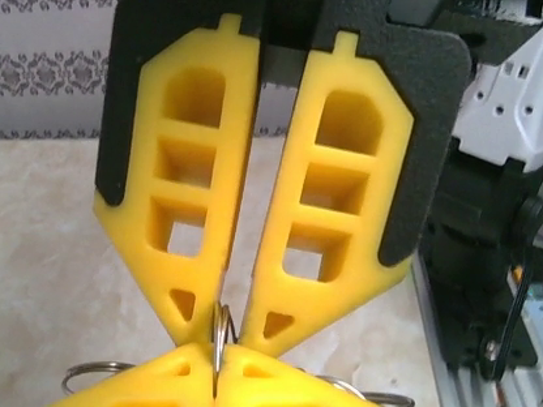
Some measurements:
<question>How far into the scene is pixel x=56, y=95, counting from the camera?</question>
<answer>About 0.77 m</answer>
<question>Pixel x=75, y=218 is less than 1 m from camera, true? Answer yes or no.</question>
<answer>Yes</answer>
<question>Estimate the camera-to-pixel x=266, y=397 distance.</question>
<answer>About 0.07 m</answer>
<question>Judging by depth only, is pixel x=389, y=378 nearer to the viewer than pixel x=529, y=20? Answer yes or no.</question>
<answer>No</answer>
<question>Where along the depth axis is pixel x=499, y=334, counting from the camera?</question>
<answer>About 0.44 m</answer>
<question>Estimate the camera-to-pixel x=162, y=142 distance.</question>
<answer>About 0.09 m</answer>
